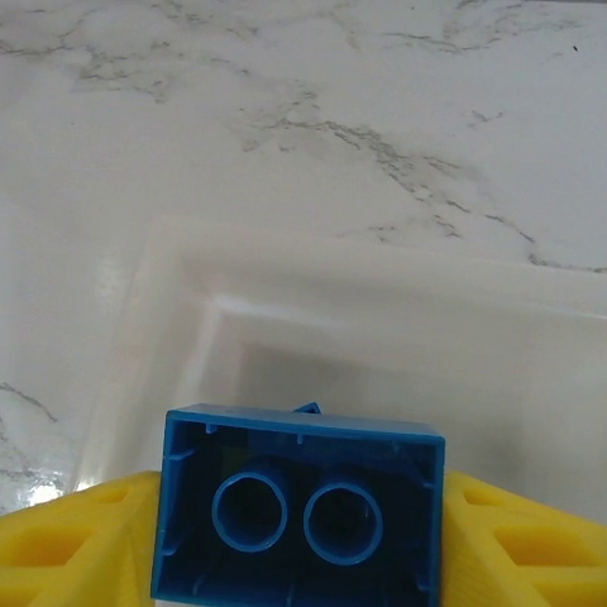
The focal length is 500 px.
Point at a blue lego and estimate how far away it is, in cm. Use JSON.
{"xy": [238, 531], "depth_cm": 9.3}
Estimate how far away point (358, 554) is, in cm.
8.5
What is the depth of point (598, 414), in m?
0.163
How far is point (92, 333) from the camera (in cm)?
18.7
